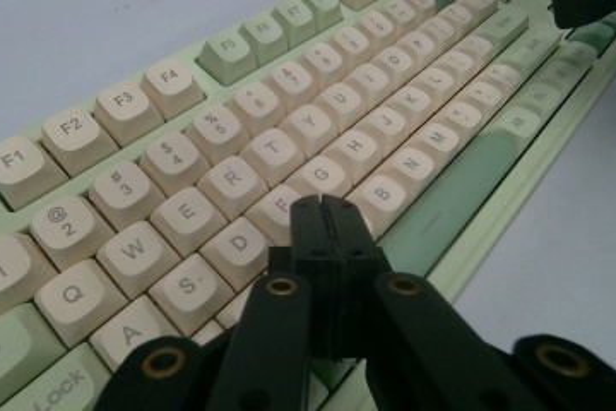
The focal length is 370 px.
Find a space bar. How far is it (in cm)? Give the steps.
Location: (420, 237)
Opposite edges: (428, 187), (469, 218)
Span in the image = sqrt((469 - 428)^2 + (218 - 187)^2) = 51 px
Physical span ≈ 1.7 cm
Distance = focal length * physical span / span in the image = 370 * 1.7 / 51 = 12.3 cm
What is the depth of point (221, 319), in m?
0.102
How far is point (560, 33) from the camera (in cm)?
18.9
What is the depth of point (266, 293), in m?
0.066
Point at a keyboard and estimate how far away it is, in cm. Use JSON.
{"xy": [397, 105], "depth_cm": 15.0}
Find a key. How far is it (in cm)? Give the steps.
Location: (19, 166)
Opposite edges: (0, 142), (40, 195)
Span in the image = sqrt((40 - 0)^2 + (195 - 142)^2) = 66 px
Physical span ≈ 1.9 cm
Distance = focal length * physical span / span in the image = 370 * 1.9 / 66 = 10.7 cm
